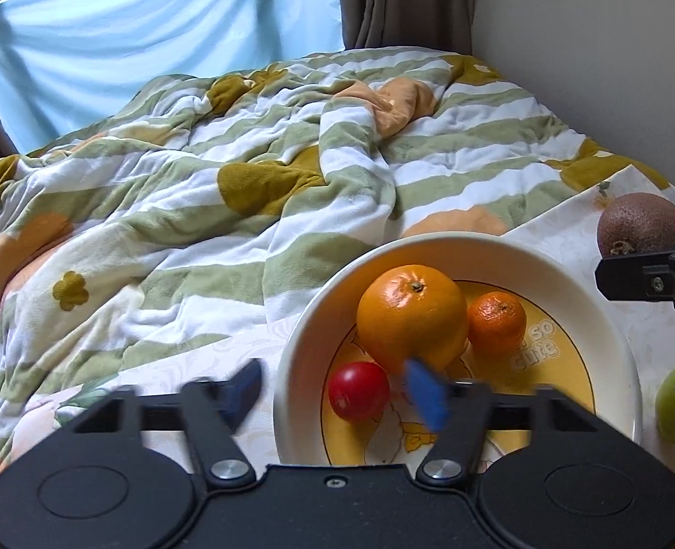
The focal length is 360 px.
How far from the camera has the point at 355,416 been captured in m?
0.16

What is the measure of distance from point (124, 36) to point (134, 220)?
0.88 m

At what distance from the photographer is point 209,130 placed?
0.75 metres

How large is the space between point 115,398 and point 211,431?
0.110 feet

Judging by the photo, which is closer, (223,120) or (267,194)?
(267,194)

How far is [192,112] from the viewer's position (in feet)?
2.48

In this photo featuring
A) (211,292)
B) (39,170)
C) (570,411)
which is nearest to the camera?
(570,411)

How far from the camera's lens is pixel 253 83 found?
834mm

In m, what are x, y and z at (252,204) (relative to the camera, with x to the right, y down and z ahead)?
(-0.130, -0.107, 0.532)

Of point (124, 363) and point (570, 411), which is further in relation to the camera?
point (124, 363)

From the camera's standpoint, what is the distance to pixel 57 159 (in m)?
0.59

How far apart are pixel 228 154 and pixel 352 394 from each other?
62.0cm

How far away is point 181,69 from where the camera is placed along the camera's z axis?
1.02 meters

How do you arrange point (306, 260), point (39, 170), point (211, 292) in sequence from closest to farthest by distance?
point (306, 260), point (211, 292), point (39, 170)

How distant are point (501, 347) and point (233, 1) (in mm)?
1284

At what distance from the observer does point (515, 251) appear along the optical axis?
0.20m

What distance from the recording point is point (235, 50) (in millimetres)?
1052

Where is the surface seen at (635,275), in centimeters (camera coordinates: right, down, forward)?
(11.1, 0.0, 10.0)

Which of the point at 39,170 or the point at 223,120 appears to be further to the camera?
the point at 223,120

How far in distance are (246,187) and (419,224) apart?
0.26 metres

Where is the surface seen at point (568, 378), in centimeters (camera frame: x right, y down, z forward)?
(13.6, 6.0, 17.4)

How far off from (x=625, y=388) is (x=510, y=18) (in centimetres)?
112.0

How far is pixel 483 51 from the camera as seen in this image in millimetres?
984
